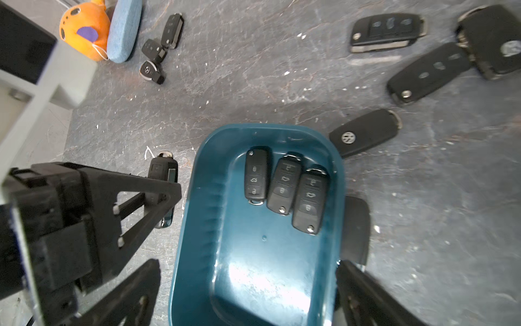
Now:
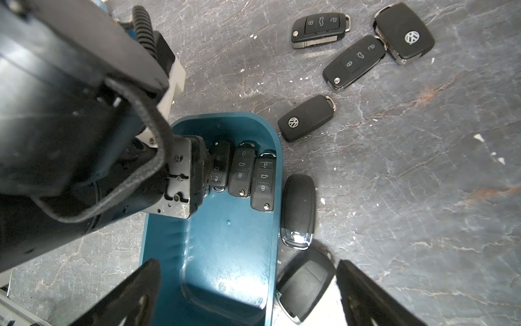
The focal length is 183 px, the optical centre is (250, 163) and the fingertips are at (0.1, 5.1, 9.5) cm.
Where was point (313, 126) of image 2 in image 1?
[372, 144]
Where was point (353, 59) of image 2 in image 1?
[429, 69]
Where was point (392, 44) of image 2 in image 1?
[482, 55]
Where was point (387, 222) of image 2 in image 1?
[459, 264]
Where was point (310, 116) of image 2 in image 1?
[369, 133]
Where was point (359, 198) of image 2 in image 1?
[423, 232]
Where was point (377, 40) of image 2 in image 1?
[460, 49]
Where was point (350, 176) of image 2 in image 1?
[413, 205]
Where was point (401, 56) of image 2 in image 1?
[494, 70]
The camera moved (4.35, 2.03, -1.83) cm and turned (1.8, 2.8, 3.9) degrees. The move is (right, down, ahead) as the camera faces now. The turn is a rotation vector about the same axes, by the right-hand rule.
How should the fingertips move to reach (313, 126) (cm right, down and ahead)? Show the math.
In image 1: (372, 144)
Lens distortion: small
With the camera's turn undone = (372, 144) rotated by (-1.8, -2.8, -3.9) degrees = (358, 143)
Disparity in x = 358 − 313 = 45 px
Pixels from centre = 358 − 250 = 108 px
Depth = (focal length × move right − pixels from centre × move ahead) ÷ disparity = (183 × 4.35 − 108 × (-1.83)) ÷ 45 = (796.05 − (-197.64)) ÷ 45 = 993.69 ÷ 45 = 22.1 cm
Right of the camera ≈ 7.6 cm
Down from the camera ≈ -4.2 cm
Offset = (right, down, depth) − fingertips = (7.6, -4.2, 22.1) − (0.1, 5.1, 9.5) = (7.5, -9.3, 12.6) cm
Would the fingertips close on that exact spot? no
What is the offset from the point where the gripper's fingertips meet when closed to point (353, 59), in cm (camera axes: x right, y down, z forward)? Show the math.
In image 1: (429, 69)
Lens distortion: small
With the camera's turn undone = (429, 69) rotated by (-1.8, -2.8, -3.9) degrees = (404, 69)
Disparity in x = 404 − 353 = 51 px
Pixels from centre = 404 − 250 = 154 px
Depth = (focal length × move right − pixels from centre × move ahead) ÷ disparity = (183 × 4.35 − 154 × (-1.83)) ÷ 51 = (796.05 − (-281.82)) ÷ 51 = 1077.87 ÷ 51 = 21.1 cm
Right of the camera ≈ 11.9 cm
Down from the camera ≈ -11.2 cm
Offset = (right, down, depth) − fingertips = (11.9, -11.2, 21.1) − (0.1, 5.1, 9.5) = (11.8, -16.3, 11.6) cm
Would the fingertips close on that exact spot? no
